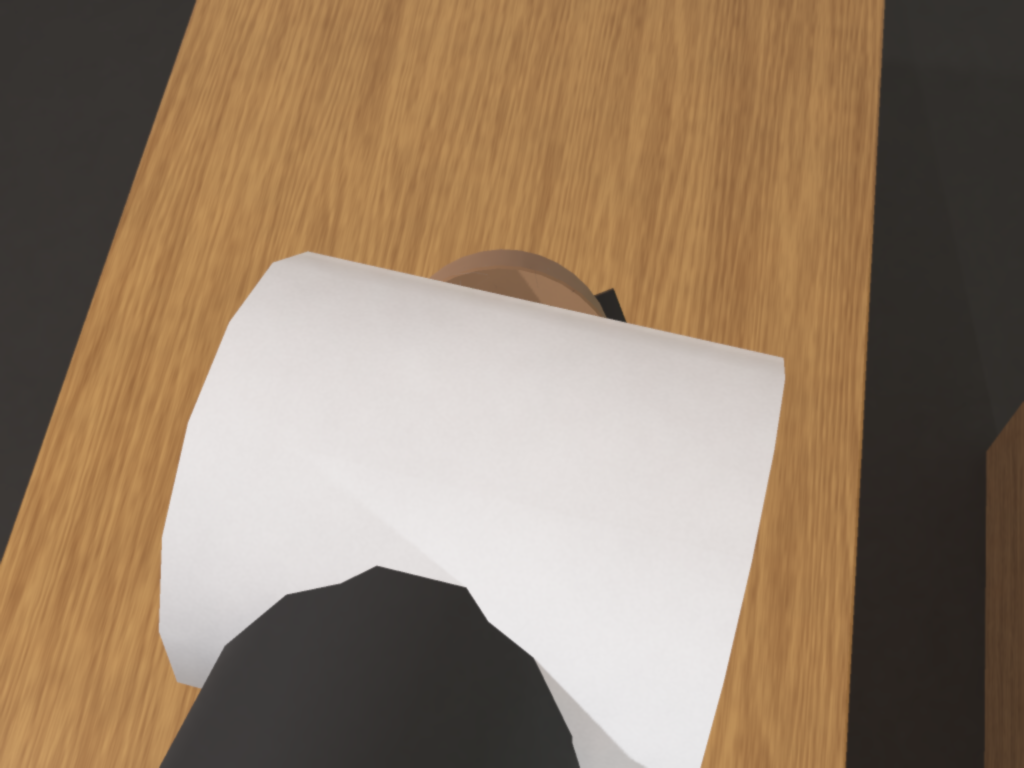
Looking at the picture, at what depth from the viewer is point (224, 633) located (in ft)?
0.818

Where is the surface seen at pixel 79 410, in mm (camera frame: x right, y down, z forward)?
(-297, 18, 920)

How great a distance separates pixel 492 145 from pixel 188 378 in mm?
287

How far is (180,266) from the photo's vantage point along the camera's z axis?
3.184 ft

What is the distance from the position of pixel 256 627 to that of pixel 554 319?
3.26 inches

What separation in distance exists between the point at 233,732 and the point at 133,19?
2.134 m

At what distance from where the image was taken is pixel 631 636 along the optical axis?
232 mm

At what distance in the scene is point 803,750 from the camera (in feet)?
2.650

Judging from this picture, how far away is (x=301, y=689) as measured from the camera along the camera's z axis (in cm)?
22.7

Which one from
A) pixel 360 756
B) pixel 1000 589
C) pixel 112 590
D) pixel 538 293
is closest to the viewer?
pixel 360 756

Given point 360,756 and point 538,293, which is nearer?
point 360,756

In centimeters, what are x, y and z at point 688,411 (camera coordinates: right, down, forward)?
(3.2, 0.5, 24.4)

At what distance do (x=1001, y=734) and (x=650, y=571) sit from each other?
150.0cm

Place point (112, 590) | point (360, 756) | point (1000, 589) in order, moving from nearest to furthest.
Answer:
point (360, 756), point (112, 590), point (1000, 589)

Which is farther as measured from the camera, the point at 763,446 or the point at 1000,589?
the point at 1000,589

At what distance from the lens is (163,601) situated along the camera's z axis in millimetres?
250

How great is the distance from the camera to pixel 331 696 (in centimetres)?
22.5

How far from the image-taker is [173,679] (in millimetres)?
835

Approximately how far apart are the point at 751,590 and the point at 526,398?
641 mm

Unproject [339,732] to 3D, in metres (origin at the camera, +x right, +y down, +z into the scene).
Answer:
(-0.029, 0.058, 0.221)

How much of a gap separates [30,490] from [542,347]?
723 millimetres

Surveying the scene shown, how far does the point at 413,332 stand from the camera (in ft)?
0.836
